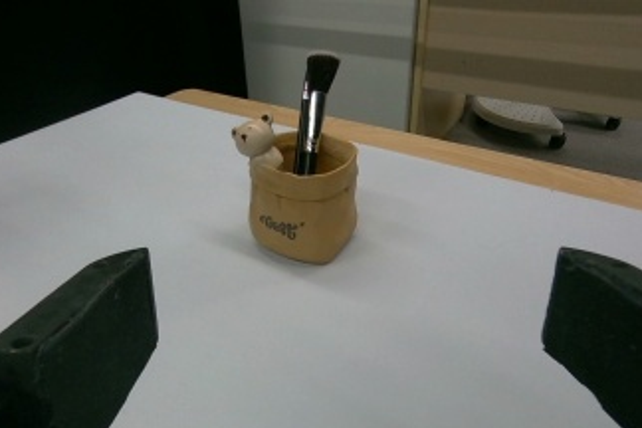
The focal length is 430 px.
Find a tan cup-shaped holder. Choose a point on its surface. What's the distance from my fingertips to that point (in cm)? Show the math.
Where the fingertips would meet: pixel (343, 262), depth: about 11.2 cm
Tan cup-shaped holder: pixel (304, 211), depth: about 29.6 cm
Ahead = object depth - fingertip depth = 29.6 - 11.2 = 18.4 cm
Right of the fingertips: about -1.3 cm
Down from the fingertips: about -2.5 cm
Straight-line distance = sqrt(ahead^2 + right^2 + down^2) = sqrt(18.4^2 + (-1.3)^2 + (-2.5)^2) = 18.6 cm
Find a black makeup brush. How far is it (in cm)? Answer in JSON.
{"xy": [323, 62], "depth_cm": 31.8}
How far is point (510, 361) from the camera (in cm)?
24.8
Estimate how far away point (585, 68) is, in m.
1.224
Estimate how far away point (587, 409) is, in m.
0.222
